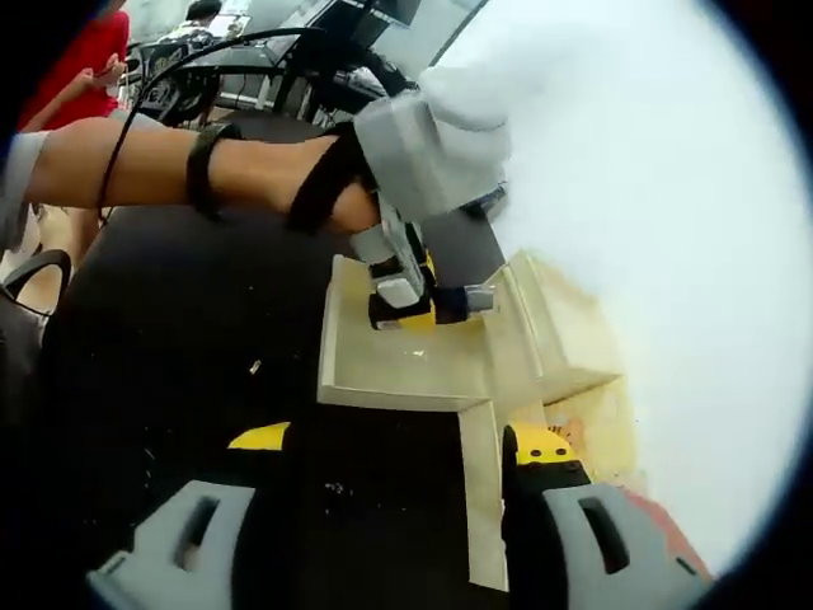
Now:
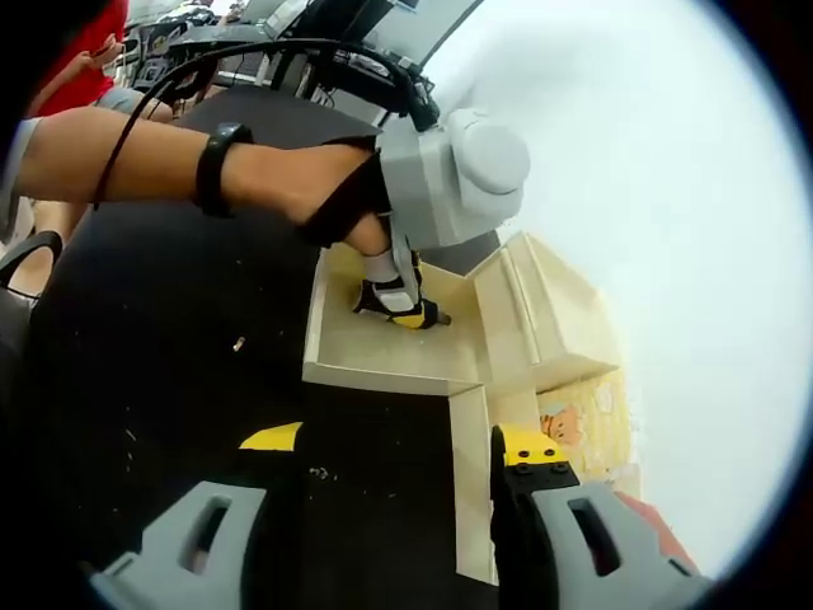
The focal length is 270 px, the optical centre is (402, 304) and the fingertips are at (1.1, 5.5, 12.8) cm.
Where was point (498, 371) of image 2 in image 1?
[504, 386]
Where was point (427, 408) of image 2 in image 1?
[437, 425]
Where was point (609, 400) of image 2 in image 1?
[613, 409]
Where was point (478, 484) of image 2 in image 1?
[489, 496]
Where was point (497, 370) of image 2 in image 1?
[503, 384]
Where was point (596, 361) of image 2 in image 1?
[599, 371]
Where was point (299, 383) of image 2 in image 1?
[314, 404]
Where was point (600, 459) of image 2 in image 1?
[607, 467]
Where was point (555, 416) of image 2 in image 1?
[563, 426]
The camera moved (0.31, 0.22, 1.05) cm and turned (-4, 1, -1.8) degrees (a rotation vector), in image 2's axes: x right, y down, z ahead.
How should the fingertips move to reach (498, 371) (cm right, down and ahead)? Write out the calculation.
Same point in image 1: (504, 386)
Lens distortion: small
Corrected for the turn = (504, 386) rotated by (4, -1, 1.8) degrees = (495, 368)
Parallax in x = 495 - 498 = -3 px, too small to triangulate
Depth ≈ 23.7 cm
Right of the camera ≈ 9.0 cm
Down from the camera ≈ 6.3 cm
Offset = (right, down, depth) - fingertips = (9.0, 6.3, 23.7) - (1.1, 5.5, 12.8) = (7.9, 0.8, 10.9) cm
Between the fingers? no
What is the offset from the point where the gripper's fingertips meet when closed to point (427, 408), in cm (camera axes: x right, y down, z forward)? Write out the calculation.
Same point in image 1: (437, 425)
Lens distortion: small
Corrected for the turn = (437, 425) rotated by (4, -1, 1.8) degrees = (428, 404)
Parallax in y = 404 - 408 = -4 px, too small to triangulate
Depth ≈ 26.2 cm
Right of the camera ≈ 2.5 cm
Down from the camera ≈ 10.7 cm
Offset = (right, down, depth) - fingertips = (2.5, 10.7, 26.2) - (1.1, 5.5, 12.8) = (1.4, 5.2, 13.4) cm
Between the fingers? no
